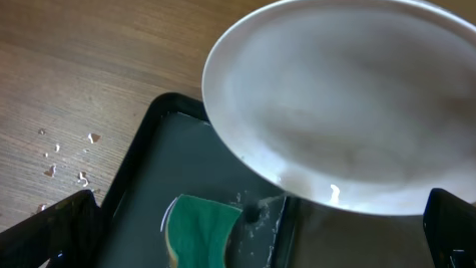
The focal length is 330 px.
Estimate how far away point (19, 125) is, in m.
0.356
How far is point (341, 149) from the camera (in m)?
0.240
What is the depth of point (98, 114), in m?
0.379
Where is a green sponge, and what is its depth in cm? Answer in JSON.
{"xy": [200, 220], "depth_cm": 34.6}
